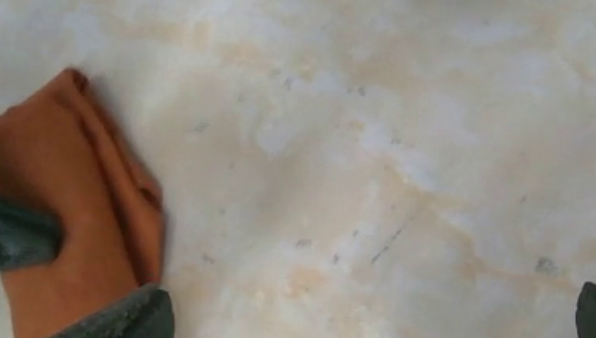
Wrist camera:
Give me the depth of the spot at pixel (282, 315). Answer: ~24.9 centimetres
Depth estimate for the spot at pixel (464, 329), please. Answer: ~22.3 centimetres
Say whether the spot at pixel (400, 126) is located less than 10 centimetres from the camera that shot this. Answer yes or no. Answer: no
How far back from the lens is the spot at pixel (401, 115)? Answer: ~23.9 centimetres
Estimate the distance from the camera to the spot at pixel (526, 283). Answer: ~21.7 centimetres
